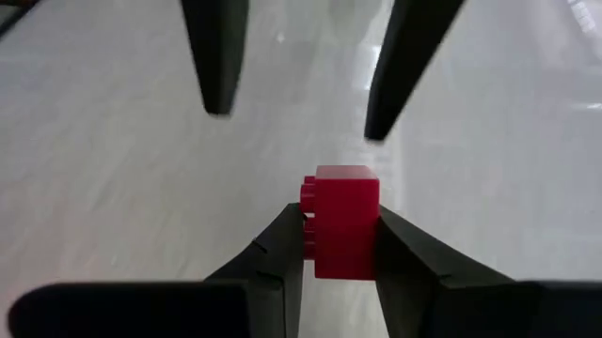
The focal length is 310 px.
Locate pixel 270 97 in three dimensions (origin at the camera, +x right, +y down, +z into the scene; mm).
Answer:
(-27, -66, 282)

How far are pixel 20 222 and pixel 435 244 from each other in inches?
10.95

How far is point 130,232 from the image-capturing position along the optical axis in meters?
0.215

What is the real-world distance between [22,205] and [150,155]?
96 mm

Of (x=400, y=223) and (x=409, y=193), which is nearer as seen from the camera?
(x=400, y=223)

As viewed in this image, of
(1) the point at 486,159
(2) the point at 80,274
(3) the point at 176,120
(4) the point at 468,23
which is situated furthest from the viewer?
(4) the point at 468,23

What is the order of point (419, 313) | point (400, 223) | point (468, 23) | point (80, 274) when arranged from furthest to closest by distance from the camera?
1. point (468, 23)
2. point (80, 274)
3. point (400, 223)
4. point (419, 313)

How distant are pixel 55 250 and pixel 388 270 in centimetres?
23.3

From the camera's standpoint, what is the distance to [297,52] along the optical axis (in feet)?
1.034

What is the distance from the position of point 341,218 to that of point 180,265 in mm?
151

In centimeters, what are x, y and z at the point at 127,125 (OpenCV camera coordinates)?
(-15.1, -3.8, 26.6)

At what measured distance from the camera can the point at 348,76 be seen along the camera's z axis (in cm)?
29.6

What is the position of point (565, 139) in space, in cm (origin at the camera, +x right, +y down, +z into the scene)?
(22.4, -2.5, 25.5)

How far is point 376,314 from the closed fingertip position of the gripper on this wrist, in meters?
0.111

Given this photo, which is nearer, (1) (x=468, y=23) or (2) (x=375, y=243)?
(2) (x=375, y=243)

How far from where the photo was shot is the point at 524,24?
0.338m

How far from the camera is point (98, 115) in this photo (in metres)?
0.272

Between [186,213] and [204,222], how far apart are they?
0.016m

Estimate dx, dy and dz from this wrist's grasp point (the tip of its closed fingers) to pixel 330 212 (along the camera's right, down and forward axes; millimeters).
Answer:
(-1, -5, -14)

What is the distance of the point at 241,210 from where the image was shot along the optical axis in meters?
0.223

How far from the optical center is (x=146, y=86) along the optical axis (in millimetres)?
290

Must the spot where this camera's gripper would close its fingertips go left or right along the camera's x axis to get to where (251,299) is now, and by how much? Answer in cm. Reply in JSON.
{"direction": "left", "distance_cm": 1.7}

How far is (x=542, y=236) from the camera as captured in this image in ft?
0.693

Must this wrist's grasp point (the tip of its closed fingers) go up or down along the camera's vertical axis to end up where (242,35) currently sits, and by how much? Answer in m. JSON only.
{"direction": "up", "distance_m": 0.057}

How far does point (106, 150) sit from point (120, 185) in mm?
39

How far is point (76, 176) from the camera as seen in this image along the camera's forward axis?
240 mm

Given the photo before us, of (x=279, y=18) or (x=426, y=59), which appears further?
(x=279, y=18)
